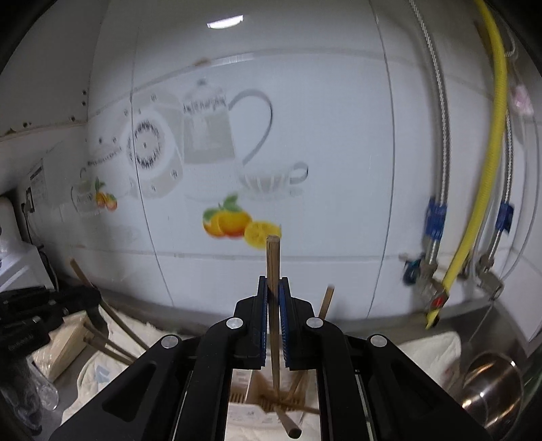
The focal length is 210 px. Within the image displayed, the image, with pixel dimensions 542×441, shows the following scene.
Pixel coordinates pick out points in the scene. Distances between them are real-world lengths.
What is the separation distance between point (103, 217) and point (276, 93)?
340 mm

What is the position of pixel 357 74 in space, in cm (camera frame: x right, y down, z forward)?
(9.3, -16.7, 16.2)

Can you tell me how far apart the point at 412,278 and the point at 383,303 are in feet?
0.198

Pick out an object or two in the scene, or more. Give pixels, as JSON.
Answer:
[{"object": "steel pot", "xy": [491, 390]}, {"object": "holder", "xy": [247, 400]}]

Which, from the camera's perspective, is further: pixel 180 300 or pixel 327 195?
pixel 180 300

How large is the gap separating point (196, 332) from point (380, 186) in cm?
34.0

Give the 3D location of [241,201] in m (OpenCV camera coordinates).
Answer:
(-0.033, -0.034, 0.237)

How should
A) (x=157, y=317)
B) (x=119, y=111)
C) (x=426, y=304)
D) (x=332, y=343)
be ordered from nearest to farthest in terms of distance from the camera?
(x=332, y=343) < (x=426, y=304) < (x=119, y=111) < (x=157, y=317)

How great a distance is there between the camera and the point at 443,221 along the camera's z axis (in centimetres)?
17.0

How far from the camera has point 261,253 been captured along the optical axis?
0.856 ft

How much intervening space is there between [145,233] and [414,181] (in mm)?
372

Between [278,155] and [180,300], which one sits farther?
[180,300]

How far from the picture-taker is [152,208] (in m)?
0.259

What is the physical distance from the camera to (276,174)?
22.0cm

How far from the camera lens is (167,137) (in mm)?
217

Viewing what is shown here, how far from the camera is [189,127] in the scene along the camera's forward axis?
21.0 cm

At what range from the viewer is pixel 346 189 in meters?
0.215

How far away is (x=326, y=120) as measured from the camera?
189 millimetres
